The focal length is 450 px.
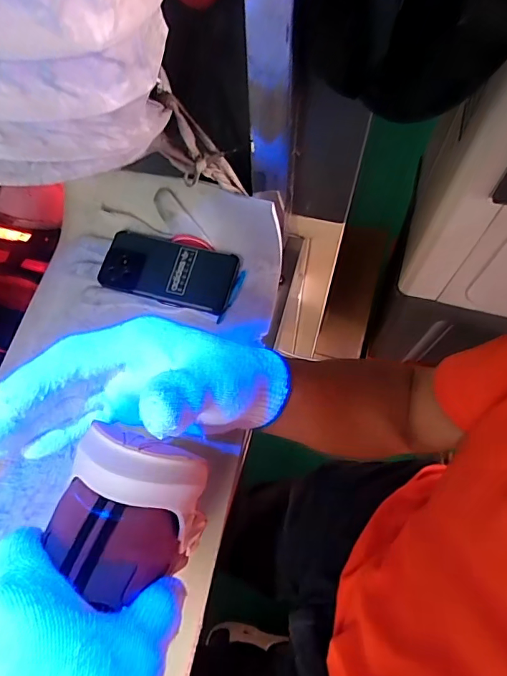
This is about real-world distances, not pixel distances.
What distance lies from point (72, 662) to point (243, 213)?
475 mm

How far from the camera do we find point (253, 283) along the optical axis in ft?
1.860

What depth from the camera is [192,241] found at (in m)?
0.583

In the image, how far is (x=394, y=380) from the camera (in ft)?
1.472

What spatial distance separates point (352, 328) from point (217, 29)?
716mm

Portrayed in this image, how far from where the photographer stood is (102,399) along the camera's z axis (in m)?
0.302

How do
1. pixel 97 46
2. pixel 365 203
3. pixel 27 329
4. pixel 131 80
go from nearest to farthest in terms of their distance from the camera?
pixel 97 46, pixel 131 80, pixel 27 329, pixel 365 203

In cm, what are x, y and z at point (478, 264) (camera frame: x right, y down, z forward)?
(35.3, -11.5, 71.0)

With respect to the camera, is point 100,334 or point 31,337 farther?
point 31,337

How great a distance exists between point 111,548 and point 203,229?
0.421 metres

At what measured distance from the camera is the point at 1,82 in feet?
0.802

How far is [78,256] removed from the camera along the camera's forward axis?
58.7 cm

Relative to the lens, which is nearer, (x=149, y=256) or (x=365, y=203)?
(x=149, y=256)

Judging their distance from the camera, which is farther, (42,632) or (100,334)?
(100,334)

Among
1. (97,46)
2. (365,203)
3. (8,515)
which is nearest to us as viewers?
(97,46)

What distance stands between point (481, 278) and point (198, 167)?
0.522m

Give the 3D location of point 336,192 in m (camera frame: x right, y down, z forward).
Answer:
(0.098, -0.173, 0.539)

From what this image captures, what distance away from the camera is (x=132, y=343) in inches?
10.49

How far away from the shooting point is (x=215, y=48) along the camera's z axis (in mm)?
412

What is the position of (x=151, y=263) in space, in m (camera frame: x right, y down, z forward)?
(-0.128, -0.094, 0.568)

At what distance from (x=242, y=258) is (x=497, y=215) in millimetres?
348

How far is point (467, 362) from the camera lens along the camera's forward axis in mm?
394

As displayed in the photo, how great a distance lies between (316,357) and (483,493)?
730 millimetres
